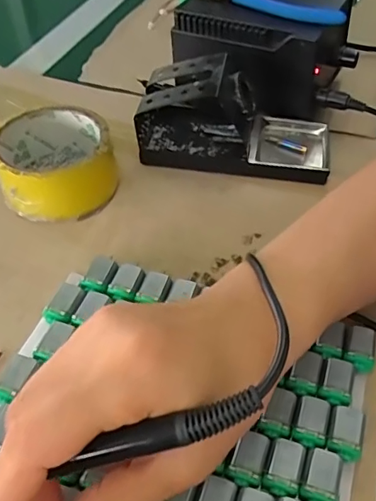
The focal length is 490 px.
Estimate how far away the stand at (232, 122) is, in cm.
40.8
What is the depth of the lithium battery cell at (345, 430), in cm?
26.9
